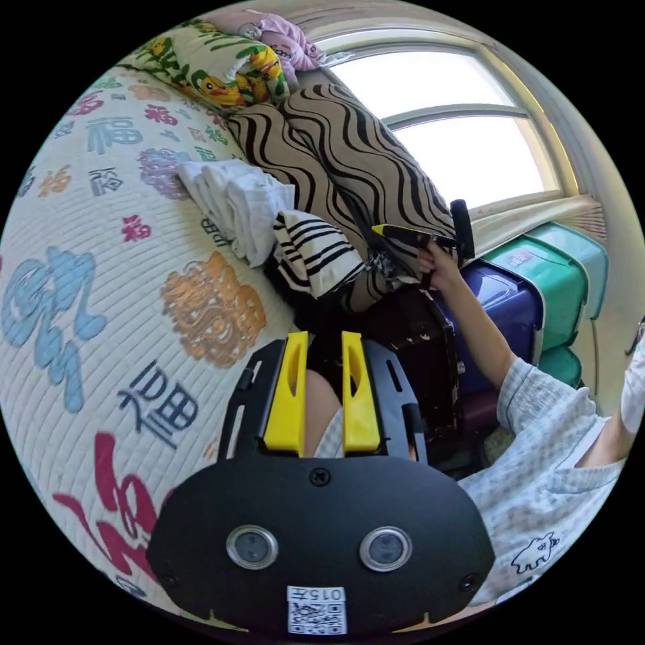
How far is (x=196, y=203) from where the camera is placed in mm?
320

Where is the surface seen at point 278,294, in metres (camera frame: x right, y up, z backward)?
(-0.137, 0.104, -0.542)

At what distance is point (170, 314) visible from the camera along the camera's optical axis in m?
0.24

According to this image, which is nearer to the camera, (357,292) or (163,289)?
(163,289)

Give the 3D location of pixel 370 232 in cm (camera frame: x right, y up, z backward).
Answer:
(21.5, 46.0, -80.6)

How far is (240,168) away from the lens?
40.3 cm

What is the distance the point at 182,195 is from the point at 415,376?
2.811 ft

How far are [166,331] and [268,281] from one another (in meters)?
0.33

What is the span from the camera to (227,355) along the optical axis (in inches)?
12.96

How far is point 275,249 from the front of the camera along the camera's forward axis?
470 mm

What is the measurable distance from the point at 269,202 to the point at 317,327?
0.41 metres

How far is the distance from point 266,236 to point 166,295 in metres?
0.27

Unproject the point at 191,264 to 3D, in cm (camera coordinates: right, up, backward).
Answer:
(-26.1, 12.8, -30.2)

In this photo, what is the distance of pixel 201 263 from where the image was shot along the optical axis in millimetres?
326

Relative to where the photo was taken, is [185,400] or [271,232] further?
[271,232]

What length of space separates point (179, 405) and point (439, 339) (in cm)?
66.0

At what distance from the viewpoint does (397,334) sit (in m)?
0.63

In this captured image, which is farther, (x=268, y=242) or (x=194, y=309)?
(x=268, y=242)

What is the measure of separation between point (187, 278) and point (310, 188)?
666 mm

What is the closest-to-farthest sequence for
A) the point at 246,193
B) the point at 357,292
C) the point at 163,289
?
the point at 163,289
the point at 246,193
the point at 357,292

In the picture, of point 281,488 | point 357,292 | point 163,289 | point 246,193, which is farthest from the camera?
point 357,292

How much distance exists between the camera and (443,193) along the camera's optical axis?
96.0 cm

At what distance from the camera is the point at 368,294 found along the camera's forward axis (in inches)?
35.39
